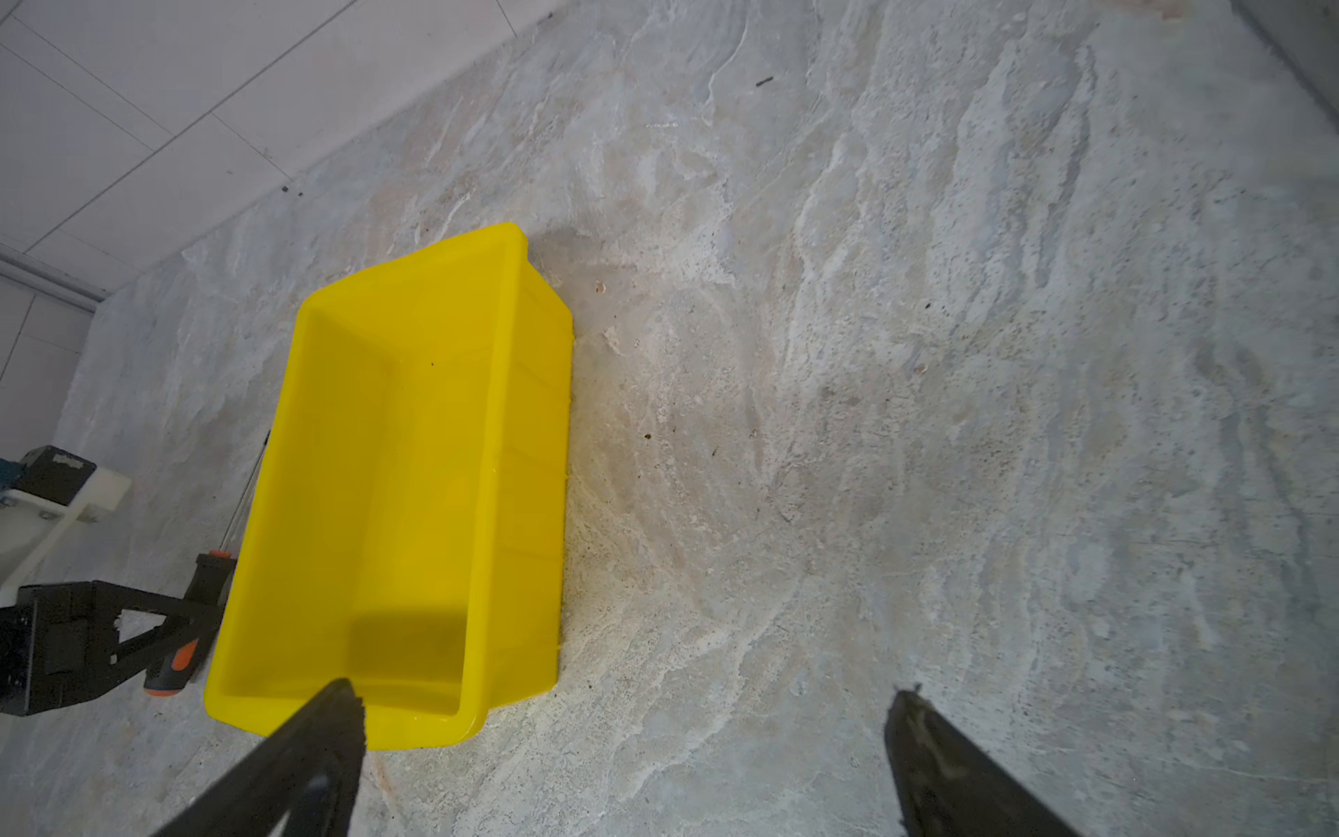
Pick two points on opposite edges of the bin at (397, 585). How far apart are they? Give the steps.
Real size ≈ 18.4 cm
Edges: (259, 477), (564, 492)
Size in pixels = √((564 − 259)² + (492 − 477)²) = 305 px
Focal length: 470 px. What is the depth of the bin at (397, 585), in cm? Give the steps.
Depth = focal length × real size / size in pixels = 470 × 18.4 / 305 = 28.4 cm
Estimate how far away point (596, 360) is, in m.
0.30
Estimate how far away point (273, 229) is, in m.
0.51
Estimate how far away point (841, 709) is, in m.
0.20
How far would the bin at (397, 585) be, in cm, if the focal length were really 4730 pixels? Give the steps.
Depth = focal length × real size / size in pixels = 4730 × 18.4 / 305 = 285.4 cm
